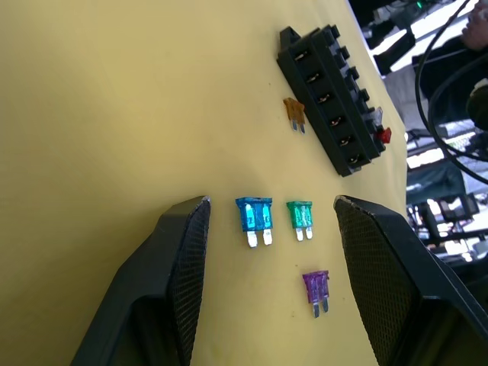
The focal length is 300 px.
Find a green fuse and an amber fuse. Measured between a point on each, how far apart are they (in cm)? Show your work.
Green fuse: at (300, 216), depth ≈ 13.8 cm
Amber fuse: at (293, 113), depth ≈ 17.4 cm
Difference across the image ≈ 5.6 cm
Depth difference = 17.4 − 13.8 = 3.6 cm
Total distance = √(difference across the image² + depth difference²) = √(5.6² + 3.6²) = 6.7 cm
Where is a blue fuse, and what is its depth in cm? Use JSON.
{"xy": [254, 216], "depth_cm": 11.3}
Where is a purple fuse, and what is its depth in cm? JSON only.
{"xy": [316, 287], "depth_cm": 13.0}
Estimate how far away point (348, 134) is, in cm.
19.7
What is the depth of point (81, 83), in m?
0.076
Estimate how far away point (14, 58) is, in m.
0.066
